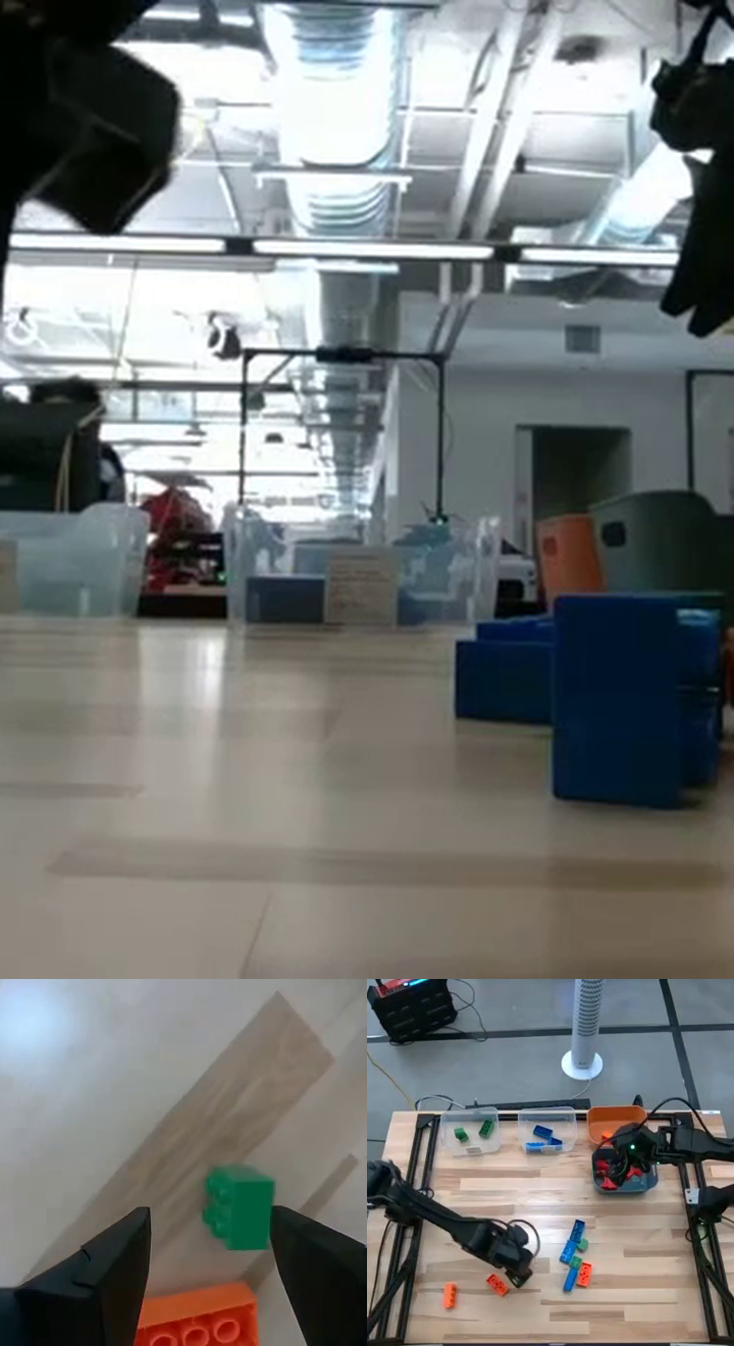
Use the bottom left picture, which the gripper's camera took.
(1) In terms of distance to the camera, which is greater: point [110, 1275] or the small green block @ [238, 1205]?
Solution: the small green block @ [238, 1205]
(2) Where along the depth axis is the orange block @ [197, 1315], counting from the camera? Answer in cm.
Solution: ~15.8 centimeters
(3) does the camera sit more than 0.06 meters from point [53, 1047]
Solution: yes
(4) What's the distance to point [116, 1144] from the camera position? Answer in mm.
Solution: ~154 millimeters
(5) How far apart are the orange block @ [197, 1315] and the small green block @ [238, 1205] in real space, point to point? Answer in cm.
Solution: ~6.1 centimeters
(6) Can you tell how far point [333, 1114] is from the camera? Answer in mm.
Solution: ~175 millimeters
